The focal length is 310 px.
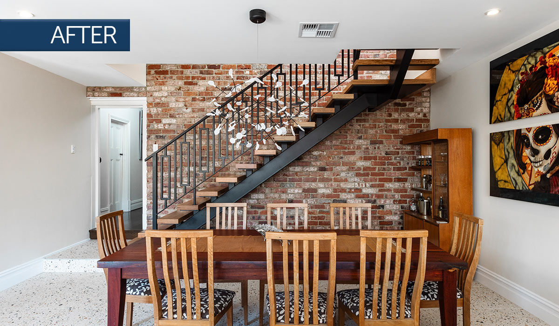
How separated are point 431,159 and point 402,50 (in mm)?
1591

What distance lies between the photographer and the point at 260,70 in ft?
16.2

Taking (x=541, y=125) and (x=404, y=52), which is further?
(x=404, y=52)

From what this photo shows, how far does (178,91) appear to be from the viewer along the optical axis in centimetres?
495

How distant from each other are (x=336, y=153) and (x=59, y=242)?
411cm

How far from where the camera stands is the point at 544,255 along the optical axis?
2.78 metres

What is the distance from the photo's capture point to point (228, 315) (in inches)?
87.4

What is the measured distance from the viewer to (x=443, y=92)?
4.45 meters

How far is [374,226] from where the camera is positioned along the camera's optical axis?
4.83 metres

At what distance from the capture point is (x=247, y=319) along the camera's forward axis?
2.63 m

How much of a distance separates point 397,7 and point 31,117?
4.21 metres

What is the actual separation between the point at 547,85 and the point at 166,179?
4759mm

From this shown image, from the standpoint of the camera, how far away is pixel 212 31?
2867 mm

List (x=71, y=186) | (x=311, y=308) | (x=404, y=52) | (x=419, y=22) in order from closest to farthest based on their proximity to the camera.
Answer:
(x=311, y=308)
(x=419, y=22)
(x=404, y=52)
(x=71, y=186)

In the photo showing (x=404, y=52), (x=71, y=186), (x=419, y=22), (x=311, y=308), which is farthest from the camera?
(x=71, y=186)

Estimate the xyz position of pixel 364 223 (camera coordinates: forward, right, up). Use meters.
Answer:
(4.96, 1.34, -0.95)

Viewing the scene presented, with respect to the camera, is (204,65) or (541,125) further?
(204,65)

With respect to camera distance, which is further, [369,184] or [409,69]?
[369,184]

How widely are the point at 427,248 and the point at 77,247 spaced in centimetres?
457

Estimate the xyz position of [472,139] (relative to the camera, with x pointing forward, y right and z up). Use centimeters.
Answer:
(376, 232, 28)

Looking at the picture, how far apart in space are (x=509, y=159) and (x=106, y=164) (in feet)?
20.7

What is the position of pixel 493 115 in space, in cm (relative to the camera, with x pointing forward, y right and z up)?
(335, 228, 51)

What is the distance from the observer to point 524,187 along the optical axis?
2.94m
